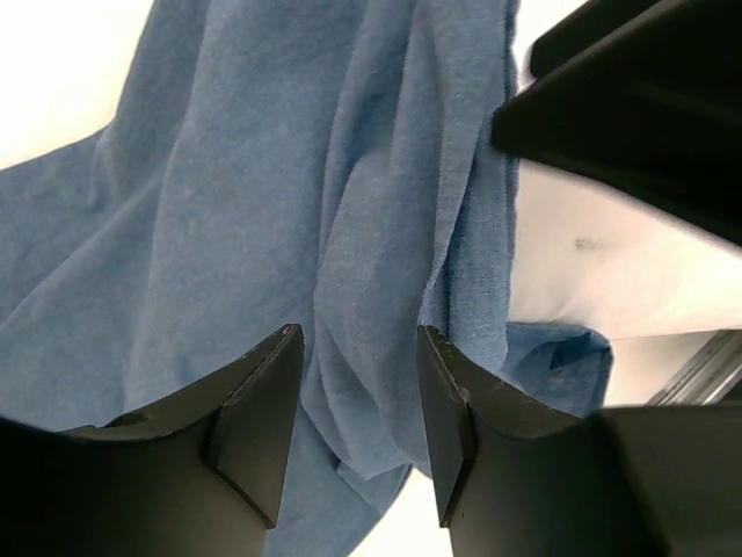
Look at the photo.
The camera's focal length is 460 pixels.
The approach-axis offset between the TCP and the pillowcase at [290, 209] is 3 inches.
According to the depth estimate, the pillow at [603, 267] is 9 inches from the camera.
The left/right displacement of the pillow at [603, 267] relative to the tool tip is 5 inches to the right.
